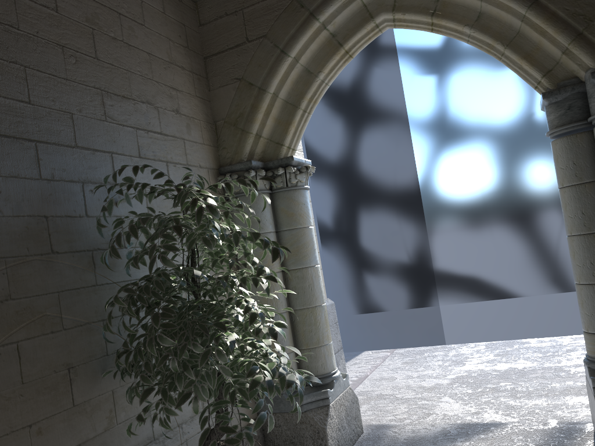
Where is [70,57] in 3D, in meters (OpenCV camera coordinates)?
(-0.90, -0.75, 2.04)

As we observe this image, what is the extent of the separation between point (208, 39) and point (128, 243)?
1.56 m

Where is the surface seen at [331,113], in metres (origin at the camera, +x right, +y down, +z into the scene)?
(0.31, -1.20, 4.64)

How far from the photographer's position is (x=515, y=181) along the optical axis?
405cm

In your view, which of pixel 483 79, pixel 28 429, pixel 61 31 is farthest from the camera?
pixel 483 79

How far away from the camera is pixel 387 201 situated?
447cm

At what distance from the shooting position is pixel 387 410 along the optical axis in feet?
11.8

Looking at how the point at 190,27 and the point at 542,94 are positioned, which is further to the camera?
the point at 190,27

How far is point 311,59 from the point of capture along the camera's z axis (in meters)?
2.86

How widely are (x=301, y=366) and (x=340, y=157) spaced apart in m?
2.26

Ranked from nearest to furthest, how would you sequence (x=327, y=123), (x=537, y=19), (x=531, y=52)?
(x=537, y=19) < (x=531, y=52) < (x=327, y=123)

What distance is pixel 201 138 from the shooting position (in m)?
2.82

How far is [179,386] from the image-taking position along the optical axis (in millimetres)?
1624

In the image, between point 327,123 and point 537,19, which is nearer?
point 537,19

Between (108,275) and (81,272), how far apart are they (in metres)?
0.14

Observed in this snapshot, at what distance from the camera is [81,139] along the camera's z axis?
79.8 inches

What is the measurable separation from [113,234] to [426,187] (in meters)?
3.05

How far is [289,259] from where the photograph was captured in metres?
2.96

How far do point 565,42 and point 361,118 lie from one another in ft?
7.81

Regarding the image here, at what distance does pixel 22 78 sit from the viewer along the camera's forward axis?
182 centimetres

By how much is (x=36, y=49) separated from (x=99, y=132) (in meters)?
0.37

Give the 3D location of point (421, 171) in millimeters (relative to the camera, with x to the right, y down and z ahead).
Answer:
(1047, -636, 4343)

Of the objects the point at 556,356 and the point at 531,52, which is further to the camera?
the point at 556,356
